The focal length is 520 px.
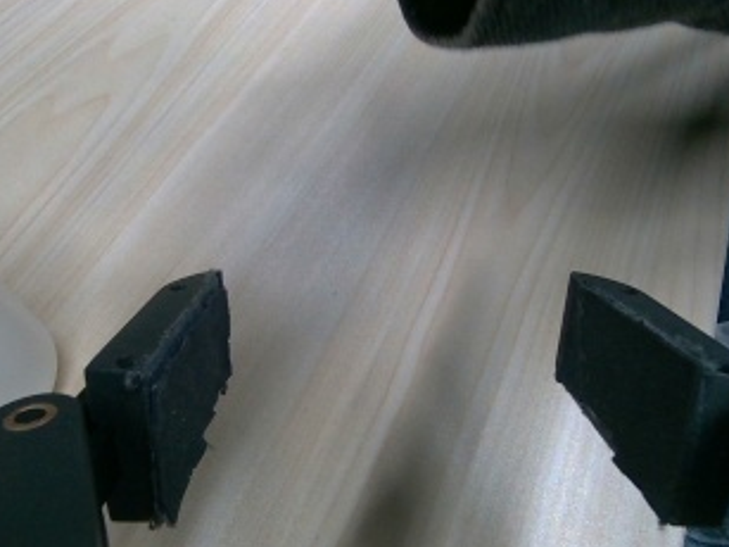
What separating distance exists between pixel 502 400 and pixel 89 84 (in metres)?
0.204

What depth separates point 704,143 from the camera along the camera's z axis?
0.201 metres

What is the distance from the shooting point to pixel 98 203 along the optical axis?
184 mm

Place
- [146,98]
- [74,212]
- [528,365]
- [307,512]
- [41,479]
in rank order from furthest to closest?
[146,98] → [74,212] → [528,365] → [307,512] → [41,479]

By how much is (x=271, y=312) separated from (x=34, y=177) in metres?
0.109

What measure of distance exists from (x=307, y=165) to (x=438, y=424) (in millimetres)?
104

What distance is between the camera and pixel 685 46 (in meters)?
0.227

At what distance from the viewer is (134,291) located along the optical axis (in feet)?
0.551

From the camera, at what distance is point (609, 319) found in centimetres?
8.7

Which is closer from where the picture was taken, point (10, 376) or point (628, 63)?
point (10, 376)

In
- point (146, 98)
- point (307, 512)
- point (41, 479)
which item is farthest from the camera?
point (146, 98)

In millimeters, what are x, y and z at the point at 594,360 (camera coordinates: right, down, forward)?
(40, 15, 91)

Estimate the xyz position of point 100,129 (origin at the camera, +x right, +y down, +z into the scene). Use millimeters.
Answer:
(-105, -57, 201)

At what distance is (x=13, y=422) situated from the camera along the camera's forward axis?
0.204 ft

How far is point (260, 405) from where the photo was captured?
0.497 ft

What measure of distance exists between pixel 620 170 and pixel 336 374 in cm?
13.1

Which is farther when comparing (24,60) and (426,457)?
(24,60)

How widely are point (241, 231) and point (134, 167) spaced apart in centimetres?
5.2

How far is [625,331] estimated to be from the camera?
0.273 ft

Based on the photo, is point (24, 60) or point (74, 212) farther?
point (24, 60)

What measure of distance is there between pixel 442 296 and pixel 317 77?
0.110m

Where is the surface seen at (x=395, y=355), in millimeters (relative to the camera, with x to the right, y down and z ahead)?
(9, 25, 159)

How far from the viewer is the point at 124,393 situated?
65 mm
